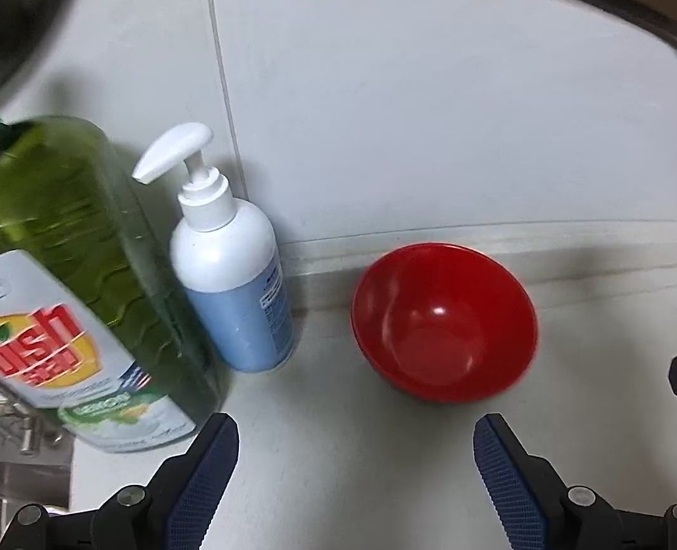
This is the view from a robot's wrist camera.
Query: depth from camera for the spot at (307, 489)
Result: 21.2 centimetres
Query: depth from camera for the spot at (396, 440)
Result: 23.2 centimetres
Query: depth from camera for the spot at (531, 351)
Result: 20.5 centimetres
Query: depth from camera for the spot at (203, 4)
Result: 14.2 centimetres
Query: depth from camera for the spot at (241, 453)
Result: 22.8 centimetres
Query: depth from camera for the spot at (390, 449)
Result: 22.8 centimetres
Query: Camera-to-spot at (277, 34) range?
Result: 16.2 centimetres
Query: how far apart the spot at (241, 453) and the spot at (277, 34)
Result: 24.4 centimetres
